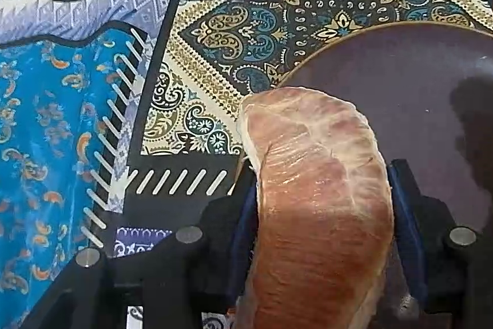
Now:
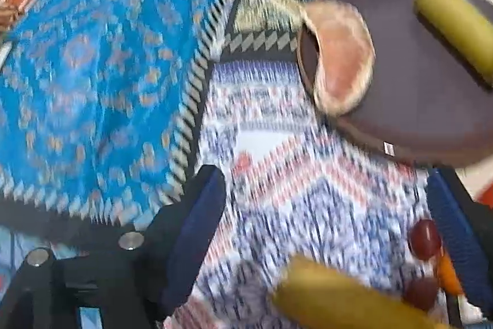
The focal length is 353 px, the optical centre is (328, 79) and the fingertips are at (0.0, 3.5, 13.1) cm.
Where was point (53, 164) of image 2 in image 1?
out of view
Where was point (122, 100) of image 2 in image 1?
[10, 275]
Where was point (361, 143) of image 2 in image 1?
out of view
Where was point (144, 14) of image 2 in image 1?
[21, 128]
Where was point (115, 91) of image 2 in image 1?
out of view
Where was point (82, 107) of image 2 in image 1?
out of view
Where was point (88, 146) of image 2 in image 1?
out of view
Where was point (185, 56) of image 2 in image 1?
[73, 209]
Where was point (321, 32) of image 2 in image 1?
[268, 177]
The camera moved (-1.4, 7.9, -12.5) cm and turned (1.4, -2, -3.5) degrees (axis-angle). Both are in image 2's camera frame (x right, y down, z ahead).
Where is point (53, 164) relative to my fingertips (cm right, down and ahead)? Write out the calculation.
Match in image 1: out of view, so can't triangulate
Depth by eye ≈ 19.6 cm
Right of the camera ≈ -20.4 cm
Down from the camera ≈ 6.3 cm
Offset = (right, down, depth) − fingertips = (-20.4, 6.3, 19.6) − (0.0, 3.5, 13.1) = (-20.4, 2.8, 6.5) cm
Between the fingers? no
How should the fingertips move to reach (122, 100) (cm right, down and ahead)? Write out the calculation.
Match in image 1: (10, 275)
Lens distortion: too large to triangulate
Depth by eye ≈ 23.2 cm
Right of the camera ≈ -15.5 cm
Down from the camera ≈ 1.6 cm
Offset = (right, down, depth) − fingertips = (-15.5, 1.6, 23.2) − (0.0, 3.5, 13.1) = (-15.5, -1.9, 10.1) cm
Between the fingers? no
